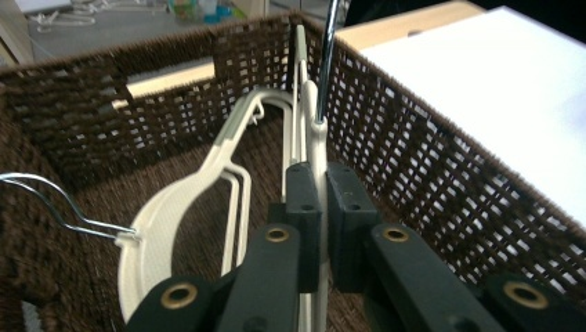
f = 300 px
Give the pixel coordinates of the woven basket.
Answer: (427, 180)
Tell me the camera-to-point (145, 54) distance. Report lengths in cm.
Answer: Its depth is about 24.0 cm.
